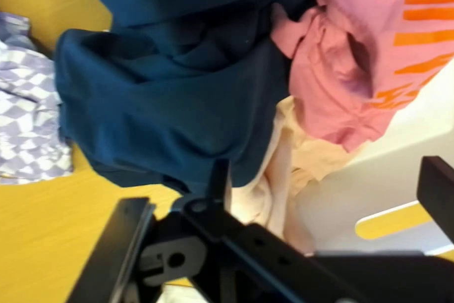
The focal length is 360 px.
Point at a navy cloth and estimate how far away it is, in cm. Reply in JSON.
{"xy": [171, 82], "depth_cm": 23.5}
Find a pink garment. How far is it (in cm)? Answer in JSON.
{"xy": [407, 7], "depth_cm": 25.6}
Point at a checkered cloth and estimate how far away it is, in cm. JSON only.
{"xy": [6, 145], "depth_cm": 36.2}
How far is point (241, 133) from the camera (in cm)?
24.9
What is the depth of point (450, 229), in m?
0.135
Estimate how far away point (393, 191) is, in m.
0.419
